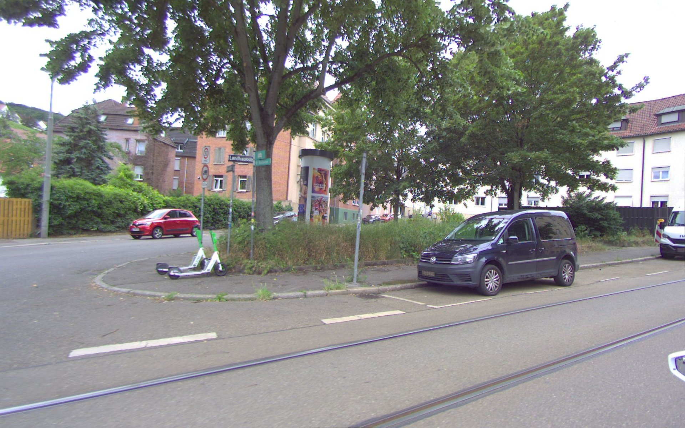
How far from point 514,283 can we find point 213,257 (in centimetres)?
714

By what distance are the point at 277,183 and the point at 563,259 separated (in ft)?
102

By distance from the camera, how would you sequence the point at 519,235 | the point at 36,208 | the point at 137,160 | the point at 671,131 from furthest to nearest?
the point at 137,160 > the point at 671,131 > the point at 36,208 > the point at 519,235

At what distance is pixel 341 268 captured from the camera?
926 centimetres

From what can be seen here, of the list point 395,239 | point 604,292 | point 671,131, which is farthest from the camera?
point 671,131

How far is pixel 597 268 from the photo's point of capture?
10.9 meters

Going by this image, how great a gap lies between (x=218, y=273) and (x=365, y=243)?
14.0ft

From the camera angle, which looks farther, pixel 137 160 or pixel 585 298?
pixel 137 160

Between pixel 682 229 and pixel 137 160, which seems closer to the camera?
pixel 682 229

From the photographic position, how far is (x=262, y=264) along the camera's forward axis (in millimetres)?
8775

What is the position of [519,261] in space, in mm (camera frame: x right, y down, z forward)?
(3814, 938, 7698)

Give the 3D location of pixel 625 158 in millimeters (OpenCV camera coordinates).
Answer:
(30276, -5984, 37921)

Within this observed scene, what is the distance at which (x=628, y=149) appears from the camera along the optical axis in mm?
37789

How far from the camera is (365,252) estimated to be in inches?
413

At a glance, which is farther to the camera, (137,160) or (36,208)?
(137,160)

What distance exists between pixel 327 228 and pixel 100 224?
593 inches

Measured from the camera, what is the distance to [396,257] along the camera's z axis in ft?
35.9

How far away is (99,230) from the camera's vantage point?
18787 millimetres

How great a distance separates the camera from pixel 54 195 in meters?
16.7

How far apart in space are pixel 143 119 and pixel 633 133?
45.8 metres

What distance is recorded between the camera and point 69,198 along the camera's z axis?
1754 cm

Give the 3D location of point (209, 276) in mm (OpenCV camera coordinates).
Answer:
(-3058, 1306, 7935)

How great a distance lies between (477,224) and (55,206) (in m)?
19.1
